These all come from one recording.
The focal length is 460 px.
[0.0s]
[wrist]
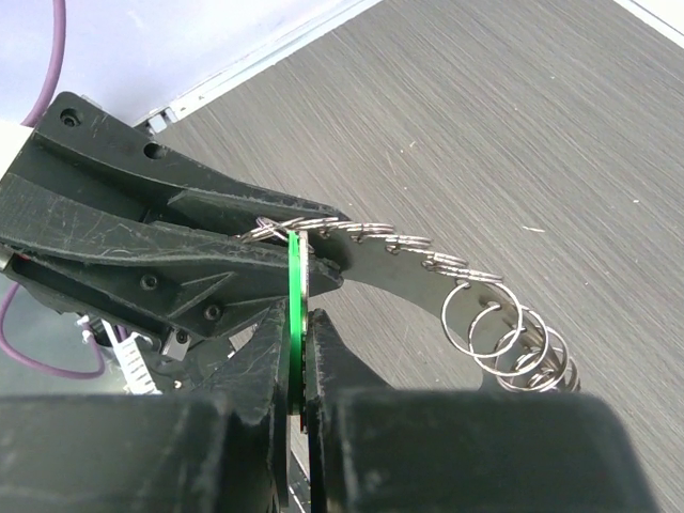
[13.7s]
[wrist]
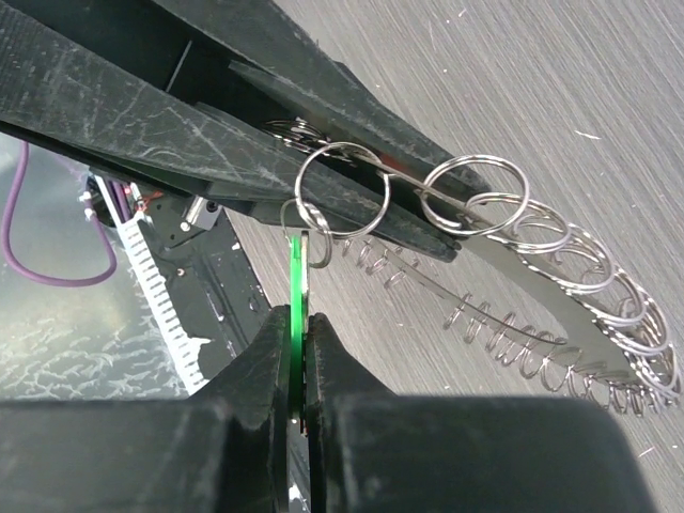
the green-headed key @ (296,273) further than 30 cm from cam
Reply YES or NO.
NO
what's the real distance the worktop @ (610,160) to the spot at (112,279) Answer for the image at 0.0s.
60.5 cm
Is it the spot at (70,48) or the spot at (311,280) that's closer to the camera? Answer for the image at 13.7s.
The spot at (70,48)
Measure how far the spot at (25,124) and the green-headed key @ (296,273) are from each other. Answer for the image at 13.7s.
6.8 cm
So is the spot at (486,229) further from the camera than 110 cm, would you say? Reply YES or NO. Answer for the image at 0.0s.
NO
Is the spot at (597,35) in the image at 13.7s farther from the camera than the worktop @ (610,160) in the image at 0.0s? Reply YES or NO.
NO
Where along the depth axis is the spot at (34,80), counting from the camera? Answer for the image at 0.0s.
59.5 cm
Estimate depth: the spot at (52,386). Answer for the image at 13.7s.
52.4 cm
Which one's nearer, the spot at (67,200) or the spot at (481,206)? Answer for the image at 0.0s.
The spot at (67,200)
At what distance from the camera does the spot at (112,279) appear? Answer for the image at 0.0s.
17.2 cm
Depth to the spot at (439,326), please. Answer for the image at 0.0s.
53.0 cm
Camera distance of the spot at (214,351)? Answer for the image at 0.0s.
53.8 cm
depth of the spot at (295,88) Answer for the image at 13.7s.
10.8 cm
